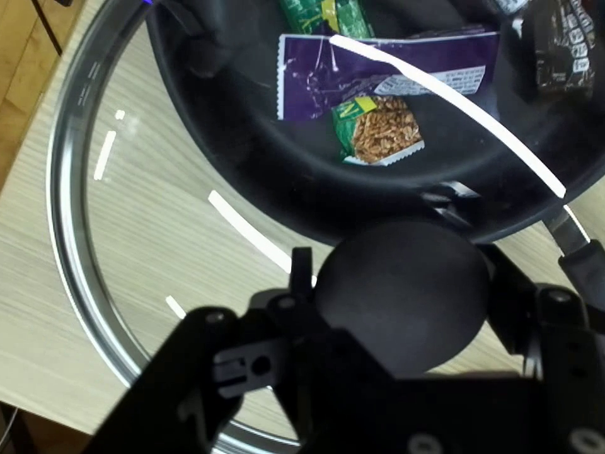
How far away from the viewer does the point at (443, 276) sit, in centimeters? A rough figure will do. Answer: Depth: 14 centimeters.
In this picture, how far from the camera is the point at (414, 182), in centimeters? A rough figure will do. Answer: The depth is 32 centimeters.
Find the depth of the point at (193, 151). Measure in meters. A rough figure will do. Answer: 0.31 meters or so.
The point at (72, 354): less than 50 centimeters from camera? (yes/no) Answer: Yes
